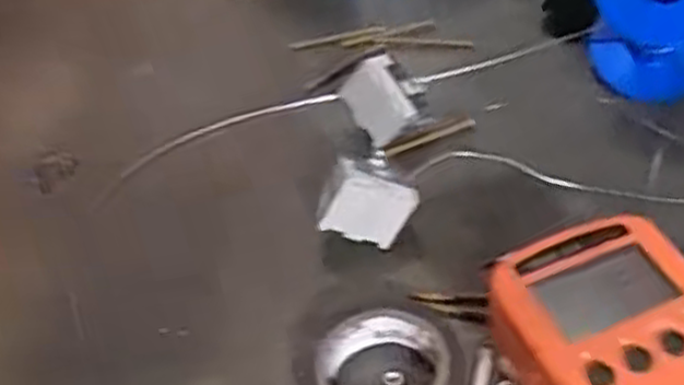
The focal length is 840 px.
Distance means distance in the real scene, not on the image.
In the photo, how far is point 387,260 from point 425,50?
0.165 m

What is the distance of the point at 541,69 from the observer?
0.462 metres

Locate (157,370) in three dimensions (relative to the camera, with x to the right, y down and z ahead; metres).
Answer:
(-0.075, 0.073, 0.356)

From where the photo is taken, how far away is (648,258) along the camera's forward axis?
28.6cm

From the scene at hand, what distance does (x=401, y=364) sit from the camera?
0.349 m

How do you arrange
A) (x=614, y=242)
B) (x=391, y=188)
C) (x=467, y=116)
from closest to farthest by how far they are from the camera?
(x=614, y=242) < (x=391, y=188) < (x=467, y=116)

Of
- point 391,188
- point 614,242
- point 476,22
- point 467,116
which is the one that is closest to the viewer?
point 614,242

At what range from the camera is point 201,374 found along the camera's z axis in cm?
35.3

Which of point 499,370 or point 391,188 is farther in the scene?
point 391,188

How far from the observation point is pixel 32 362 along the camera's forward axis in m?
0.367

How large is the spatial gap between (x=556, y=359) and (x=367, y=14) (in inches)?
13.98

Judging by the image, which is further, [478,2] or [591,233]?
[478,2]

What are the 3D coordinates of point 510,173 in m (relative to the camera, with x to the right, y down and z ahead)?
(0.080, -0.009, 0.395)

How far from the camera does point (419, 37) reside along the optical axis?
50.6 cm

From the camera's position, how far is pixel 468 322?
1.162 feet

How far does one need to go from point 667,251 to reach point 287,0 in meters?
0.324

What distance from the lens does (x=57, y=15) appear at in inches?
23.27

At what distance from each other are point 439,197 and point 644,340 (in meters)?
0.146

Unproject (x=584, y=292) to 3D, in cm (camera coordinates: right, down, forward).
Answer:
(8.3, 3.4, 28.1)

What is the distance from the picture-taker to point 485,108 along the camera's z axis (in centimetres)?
45.2

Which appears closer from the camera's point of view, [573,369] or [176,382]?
[573,369]

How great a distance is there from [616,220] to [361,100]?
0.576 ft

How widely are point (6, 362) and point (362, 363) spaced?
151 millimetres
